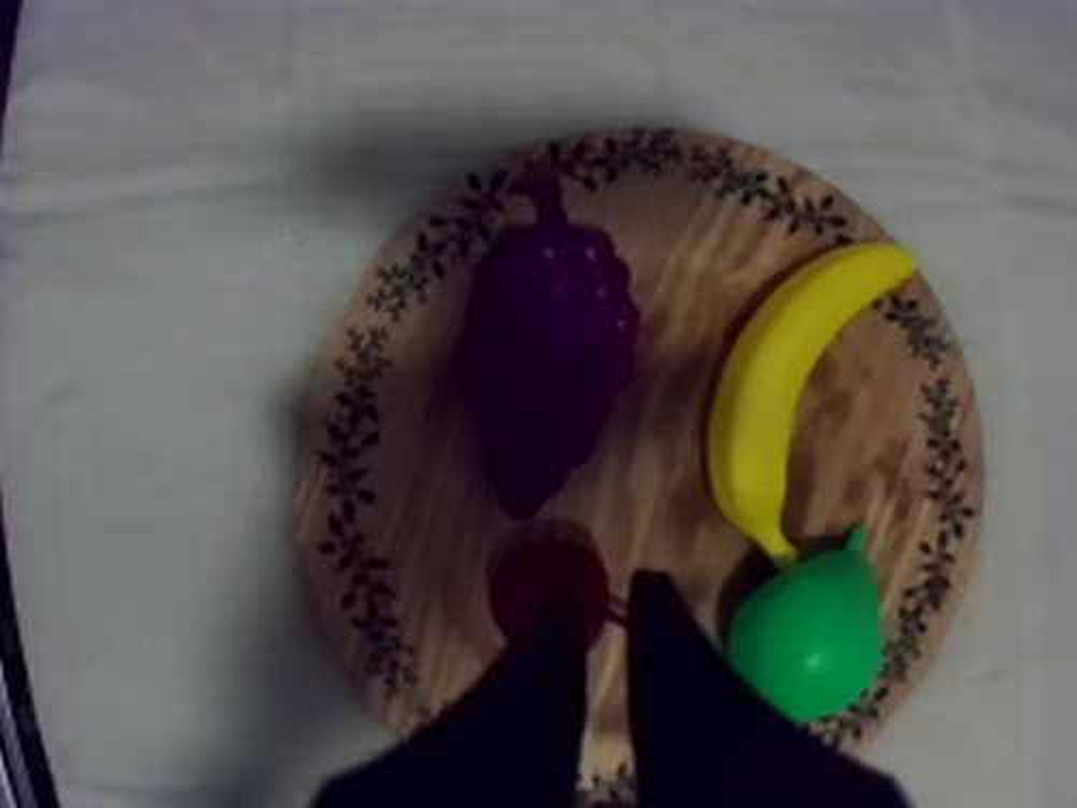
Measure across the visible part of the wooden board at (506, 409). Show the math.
True size ≈ 17.7 cm
Endpoints: (329, 336), (706, 492)
Apparent size = sqrt((706 - 329)^2 + (492 - 336)^2) = 408 px
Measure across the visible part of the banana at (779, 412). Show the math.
True size ≈ 13.2 cm
Endpoints: (733, 524), (848, 246)
Apparent size = sqrt((848 - 733)^2 + (524 - 246)^2) = 301 px
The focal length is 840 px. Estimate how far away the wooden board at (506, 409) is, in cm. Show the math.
Distance = focal length * true size / apparent size = 840 * 17.7 / 408 = 36.4 cm
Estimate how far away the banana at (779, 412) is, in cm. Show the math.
Distance = focal length * true size / apparent size = 840 * 13.2 / 301 = 36.8 cm
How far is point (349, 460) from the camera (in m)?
0.326
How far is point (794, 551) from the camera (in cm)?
37.1
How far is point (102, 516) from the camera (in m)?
0.306
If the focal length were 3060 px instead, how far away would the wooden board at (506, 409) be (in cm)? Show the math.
Distance = focal length * true size / apparent size = 3060 * 17.7 / 408 = 132.8 cm
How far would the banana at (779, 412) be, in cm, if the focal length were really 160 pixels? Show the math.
Distance = focal length * true size / apparent size = 160 * 13.2 / 301 = 7.0 cm
